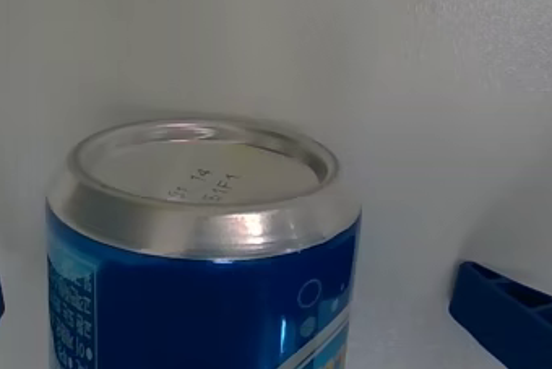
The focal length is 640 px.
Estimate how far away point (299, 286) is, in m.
0.090
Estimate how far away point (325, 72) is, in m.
0.129
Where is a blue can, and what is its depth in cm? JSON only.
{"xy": [205, 368], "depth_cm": 8.9}
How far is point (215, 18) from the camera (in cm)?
13.0
